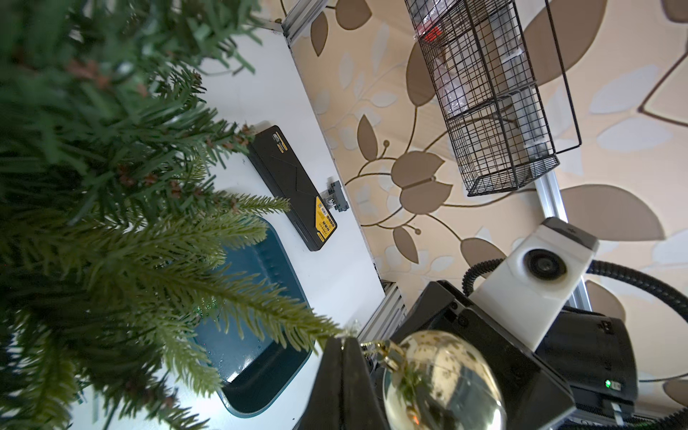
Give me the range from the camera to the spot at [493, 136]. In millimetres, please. 441 mm.
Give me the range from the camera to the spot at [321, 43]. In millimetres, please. 620 mm.
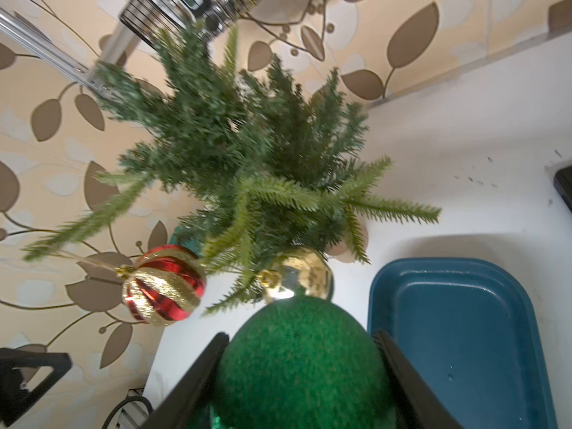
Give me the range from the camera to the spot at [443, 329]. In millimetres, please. 313 mm.
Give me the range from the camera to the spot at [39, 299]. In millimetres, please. 611 mm.
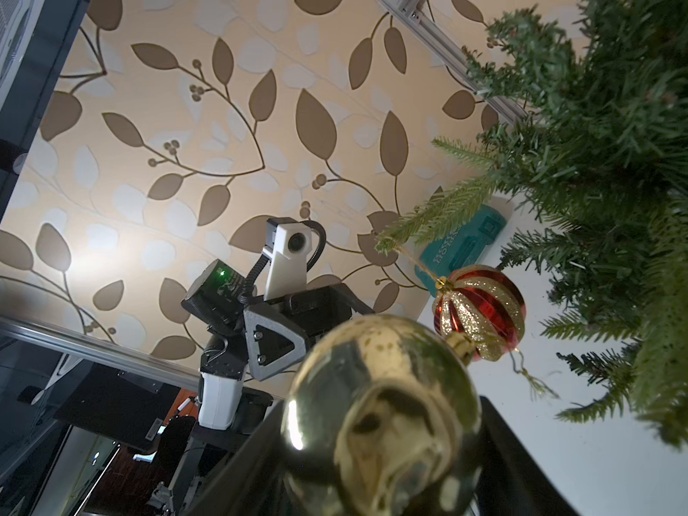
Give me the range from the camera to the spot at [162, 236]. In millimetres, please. 744 mm.
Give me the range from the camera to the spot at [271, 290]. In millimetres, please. 334 mm.
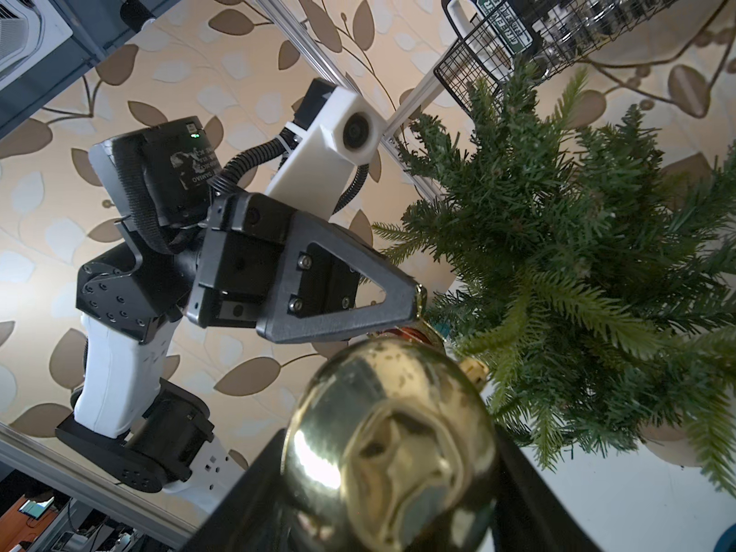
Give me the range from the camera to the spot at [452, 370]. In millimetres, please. 83 mm.
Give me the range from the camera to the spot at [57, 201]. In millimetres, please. 669 mm.
